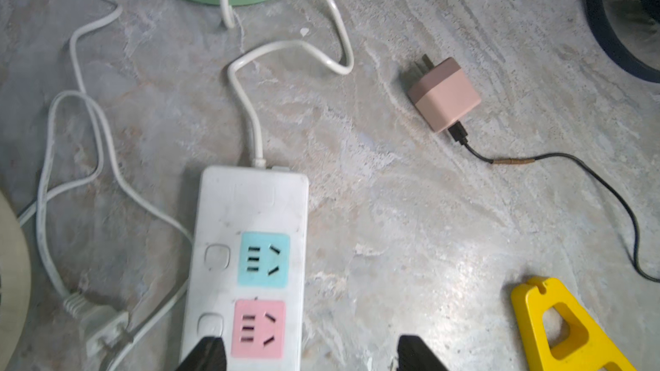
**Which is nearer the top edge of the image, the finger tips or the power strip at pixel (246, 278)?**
The power strip at pixel (246, 278) is closer to the top edge than the finger tips.

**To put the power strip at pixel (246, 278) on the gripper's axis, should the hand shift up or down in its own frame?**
Shift down.

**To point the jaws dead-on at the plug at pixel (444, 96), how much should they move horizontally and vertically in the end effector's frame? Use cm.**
Move 11.1 centimeters to the right and 4.5 centimeters up.

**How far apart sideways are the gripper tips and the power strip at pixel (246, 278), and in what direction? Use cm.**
It comes to 4.4 centimeters to the left.

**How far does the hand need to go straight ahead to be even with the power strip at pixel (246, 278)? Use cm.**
8.4 centimeters forward.

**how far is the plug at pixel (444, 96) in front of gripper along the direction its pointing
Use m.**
I'd say 0.182 meters.

